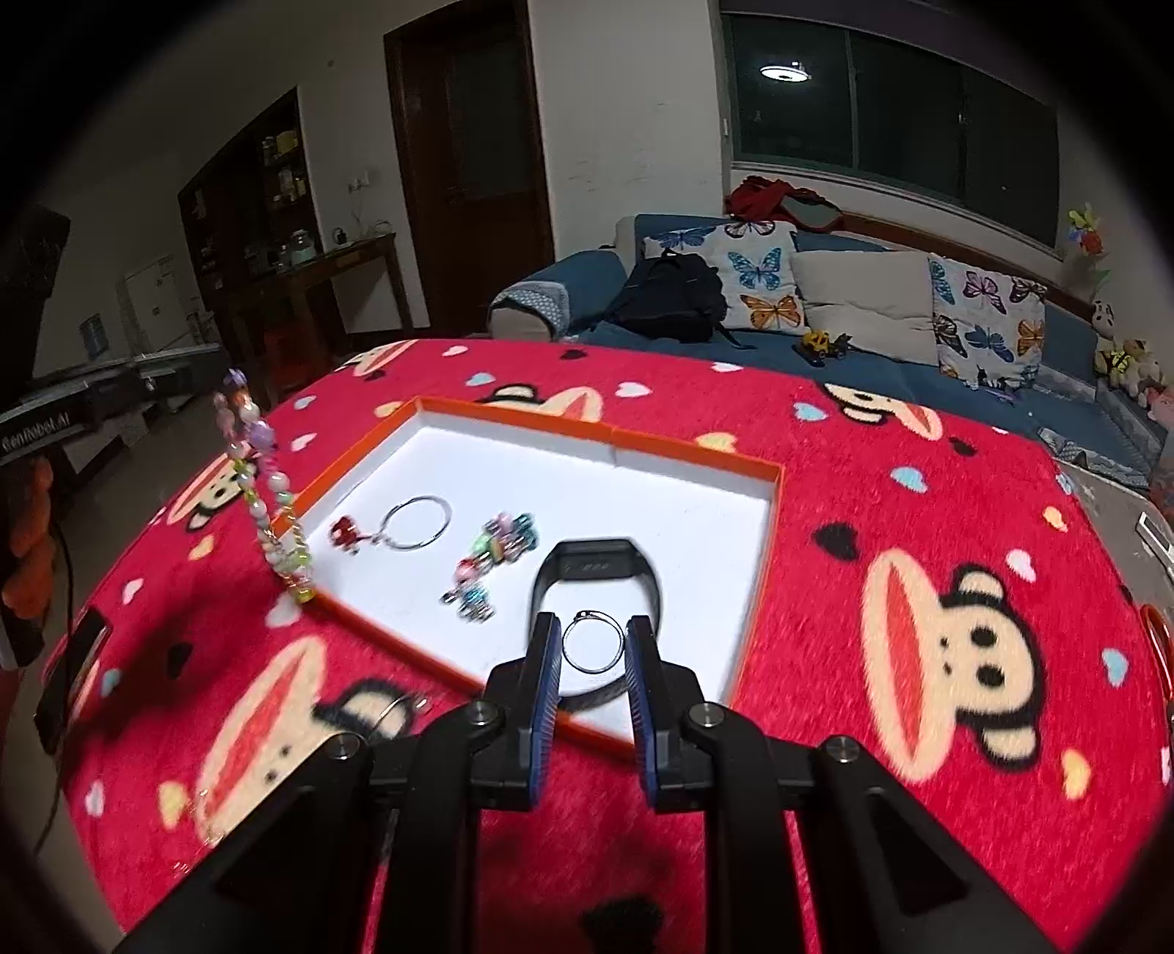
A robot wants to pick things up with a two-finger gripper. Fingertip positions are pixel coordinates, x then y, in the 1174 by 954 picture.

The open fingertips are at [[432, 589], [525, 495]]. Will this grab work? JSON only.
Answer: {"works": false, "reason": "slips"}

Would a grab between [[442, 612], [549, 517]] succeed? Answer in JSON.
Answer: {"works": true}

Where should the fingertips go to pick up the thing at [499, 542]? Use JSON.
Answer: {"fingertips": [[441, 609], [548, 517]]}

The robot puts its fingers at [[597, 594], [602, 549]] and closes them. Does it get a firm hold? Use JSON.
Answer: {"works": true}

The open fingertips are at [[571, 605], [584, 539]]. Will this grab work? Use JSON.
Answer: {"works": true}

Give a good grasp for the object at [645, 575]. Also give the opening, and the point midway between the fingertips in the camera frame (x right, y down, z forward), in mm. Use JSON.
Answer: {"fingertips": [[529, 572], [679, 592]], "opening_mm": 81, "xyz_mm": [7, 40, 236]}

